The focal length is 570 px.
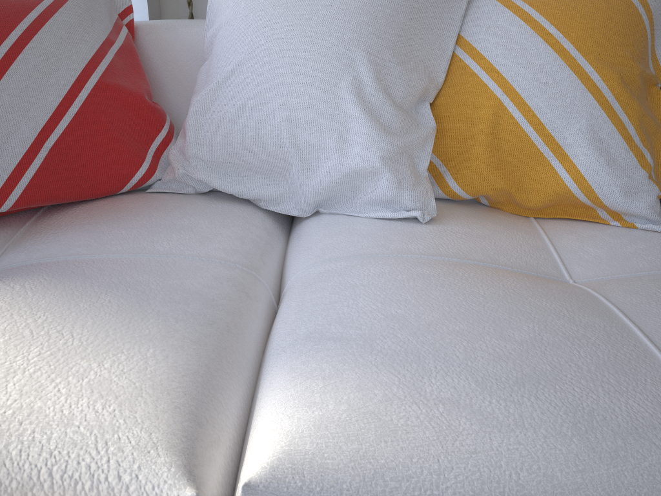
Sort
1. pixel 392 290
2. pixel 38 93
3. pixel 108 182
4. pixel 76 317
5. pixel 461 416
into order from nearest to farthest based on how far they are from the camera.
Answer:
pixel 461 416 → pixel 76 317 → pixel 392 290 → pixel 38 93 → pixel 108 182

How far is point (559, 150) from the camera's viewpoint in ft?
3.00

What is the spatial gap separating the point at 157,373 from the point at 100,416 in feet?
0.22

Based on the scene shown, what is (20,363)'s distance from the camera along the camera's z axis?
53 cm

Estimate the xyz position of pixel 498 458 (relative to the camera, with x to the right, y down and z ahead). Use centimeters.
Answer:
(13, 17, 46)

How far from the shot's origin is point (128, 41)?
3.58 ft

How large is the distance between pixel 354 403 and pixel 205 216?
53 centimetres

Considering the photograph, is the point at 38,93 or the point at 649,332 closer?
the point at 649,332

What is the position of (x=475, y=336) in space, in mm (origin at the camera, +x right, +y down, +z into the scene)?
(148, 90, 585)

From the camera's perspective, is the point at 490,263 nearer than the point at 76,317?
No

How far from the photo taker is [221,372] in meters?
0.58

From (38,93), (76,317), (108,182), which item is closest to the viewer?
(76,317)

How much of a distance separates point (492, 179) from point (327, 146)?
0.91 ft

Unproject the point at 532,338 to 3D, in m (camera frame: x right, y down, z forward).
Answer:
(0.21, 0.09, 0.59)

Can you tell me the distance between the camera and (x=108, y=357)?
55cm

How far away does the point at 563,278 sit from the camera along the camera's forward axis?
81 cm

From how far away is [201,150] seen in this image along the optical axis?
100cm

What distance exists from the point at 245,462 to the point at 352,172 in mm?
533

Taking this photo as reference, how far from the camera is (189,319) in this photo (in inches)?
25.1

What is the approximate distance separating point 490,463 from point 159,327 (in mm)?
356

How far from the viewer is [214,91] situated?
0.99 metres

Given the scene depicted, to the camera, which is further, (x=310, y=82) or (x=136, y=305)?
(x=310, y=82)

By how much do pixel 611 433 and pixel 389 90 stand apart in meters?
0.62
